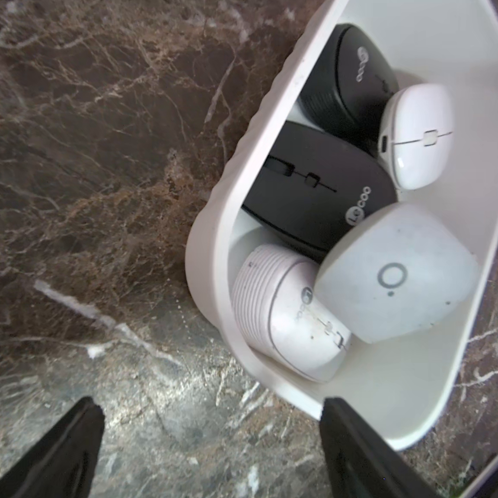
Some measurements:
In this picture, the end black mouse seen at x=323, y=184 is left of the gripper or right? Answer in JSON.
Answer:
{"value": "right"}
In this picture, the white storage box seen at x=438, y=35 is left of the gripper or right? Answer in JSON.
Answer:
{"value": "right"}
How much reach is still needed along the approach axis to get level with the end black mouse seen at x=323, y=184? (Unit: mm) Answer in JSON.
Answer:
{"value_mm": 88}
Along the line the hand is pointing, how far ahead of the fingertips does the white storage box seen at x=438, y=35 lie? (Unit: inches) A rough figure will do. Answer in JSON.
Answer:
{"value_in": 6}
